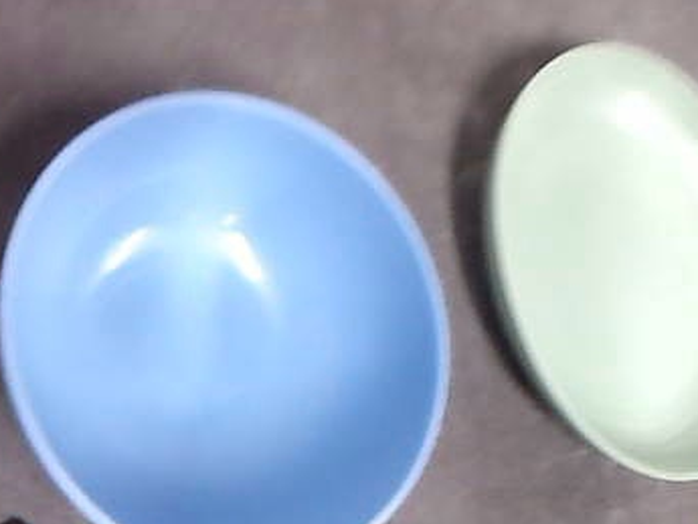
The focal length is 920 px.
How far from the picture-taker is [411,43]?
15.47 inches

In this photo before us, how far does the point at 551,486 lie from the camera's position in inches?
14.92

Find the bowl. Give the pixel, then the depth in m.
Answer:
(223, 332), 0.307 m

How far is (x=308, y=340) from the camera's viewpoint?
0.312 meters

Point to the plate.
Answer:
(640, 259)

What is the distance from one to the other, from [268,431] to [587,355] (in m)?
0.165

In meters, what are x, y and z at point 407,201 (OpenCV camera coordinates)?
(0.024, -0.024, 0.371)

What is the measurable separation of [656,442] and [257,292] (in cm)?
20.6

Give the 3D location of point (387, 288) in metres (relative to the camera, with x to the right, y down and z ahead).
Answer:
(0.013, 0.009, 0.304)

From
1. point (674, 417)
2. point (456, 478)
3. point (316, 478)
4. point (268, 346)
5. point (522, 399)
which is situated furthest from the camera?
point (674, 417)

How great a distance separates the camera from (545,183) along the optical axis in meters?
0.408

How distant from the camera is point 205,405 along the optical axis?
0.975ft

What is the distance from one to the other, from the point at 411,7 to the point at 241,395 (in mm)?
190

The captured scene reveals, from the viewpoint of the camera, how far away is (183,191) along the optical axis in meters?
0.297

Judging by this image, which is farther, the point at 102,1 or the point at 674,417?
the point at 674,417

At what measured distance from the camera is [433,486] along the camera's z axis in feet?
1.137

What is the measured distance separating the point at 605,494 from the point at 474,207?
0.457 ft

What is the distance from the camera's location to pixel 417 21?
39.8 cm

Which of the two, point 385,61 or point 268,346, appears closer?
point 268,346
